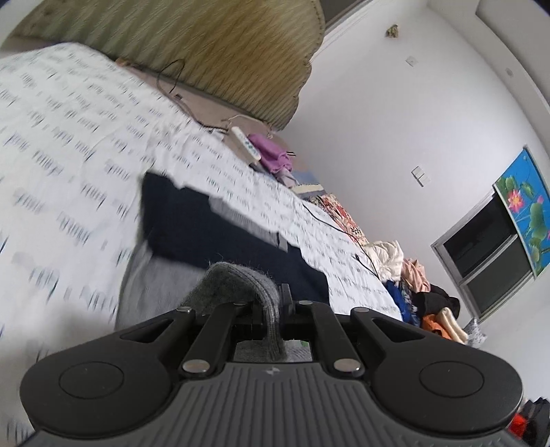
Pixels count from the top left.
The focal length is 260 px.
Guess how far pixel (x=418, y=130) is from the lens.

183.1 centimetres.

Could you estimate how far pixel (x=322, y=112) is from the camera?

206.3 centimetres.

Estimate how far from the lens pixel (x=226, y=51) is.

91.7 centimetres.

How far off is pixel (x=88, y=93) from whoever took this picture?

32.8 centimetres.

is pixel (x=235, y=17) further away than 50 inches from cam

No.

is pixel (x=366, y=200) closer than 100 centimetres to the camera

No.

